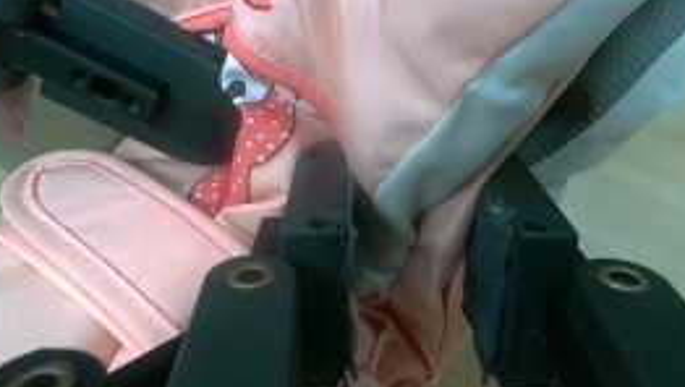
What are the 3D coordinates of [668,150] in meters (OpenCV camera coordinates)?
(0.128, -0.017, 0.221)

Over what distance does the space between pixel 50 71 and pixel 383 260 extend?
0.070m

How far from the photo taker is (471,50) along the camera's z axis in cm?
7.3

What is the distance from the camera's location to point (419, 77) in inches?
3.05

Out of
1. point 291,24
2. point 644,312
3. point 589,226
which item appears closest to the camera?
point 644,312

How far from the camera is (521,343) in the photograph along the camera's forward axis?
0.255 ft

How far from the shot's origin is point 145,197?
9.4 centimetres

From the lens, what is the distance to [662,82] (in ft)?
0.303

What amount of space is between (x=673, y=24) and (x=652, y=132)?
156 millimetres

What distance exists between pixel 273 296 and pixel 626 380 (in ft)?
0.120

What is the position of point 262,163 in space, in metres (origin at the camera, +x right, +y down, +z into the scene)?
(-0.013, -0.005, 0.094)

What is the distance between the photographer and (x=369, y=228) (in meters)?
0.092

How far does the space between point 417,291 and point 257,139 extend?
3.6cm

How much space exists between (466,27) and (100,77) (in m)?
0.067

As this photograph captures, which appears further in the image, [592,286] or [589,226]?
[589,226]

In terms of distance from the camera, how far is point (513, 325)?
3.01 inches

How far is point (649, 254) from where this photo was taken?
203 mm

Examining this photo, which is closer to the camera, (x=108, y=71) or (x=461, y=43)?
(x=461, y=43)

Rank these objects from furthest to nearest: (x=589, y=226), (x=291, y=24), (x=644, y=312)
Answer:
(x=589, y=226)
(x=291, y=24)
(x=644, y=312)

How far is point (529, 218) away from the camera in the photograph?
0.248 ft

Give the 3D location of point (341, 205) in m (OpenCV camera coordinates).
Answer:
(0.000, 0.002, 0.077)

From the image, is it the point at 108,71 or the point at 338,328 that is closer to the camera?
the point at 338,328

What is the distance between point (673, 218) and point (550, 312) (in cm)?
16.3
